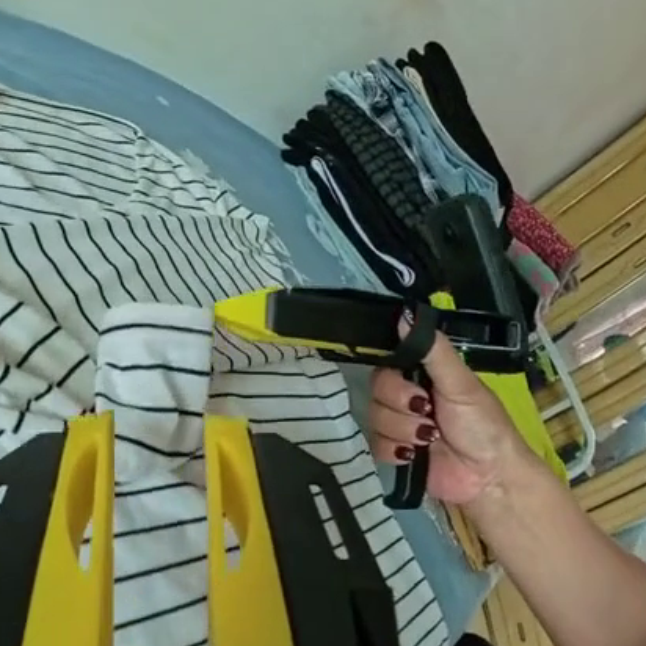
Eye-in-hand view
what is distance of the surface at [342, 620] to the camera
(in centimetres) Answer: The depth is 6.7 cm.
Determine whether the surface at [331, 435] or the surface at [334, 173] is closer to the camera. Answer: The surface at [331, 435], by the look of it.
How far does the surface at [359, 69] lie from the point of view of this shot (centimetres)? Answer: Estimated at 94.1 cm.
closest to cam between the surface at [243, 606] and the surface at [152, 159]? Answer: The surface at [243, 606] is nearer.
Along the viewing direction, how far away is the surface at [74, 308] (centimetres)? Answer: Around 27.5 cm.
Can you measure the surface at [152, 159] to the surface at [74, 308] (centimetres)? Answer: About 30.4 cm apart.
